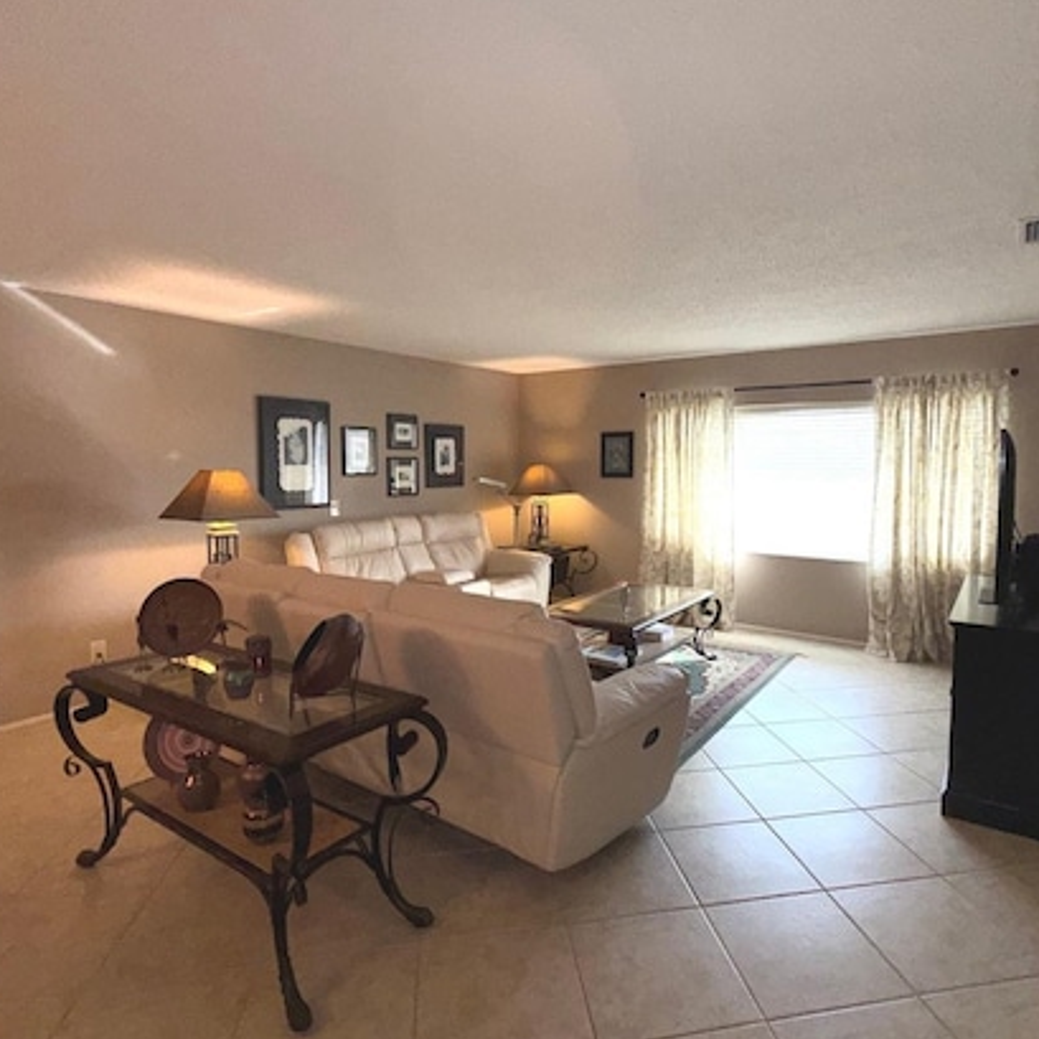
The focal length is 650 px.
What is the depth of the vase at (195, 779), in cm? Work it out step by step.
Opposite edges: (198, 753), (198, 812)
Physical size ~ 19.2 cm
Apparent size = 812 - 753 = 59 px
Depth = focal length * physical size / apparent size = 650 * 19.2 / 59 = 211.5 cm
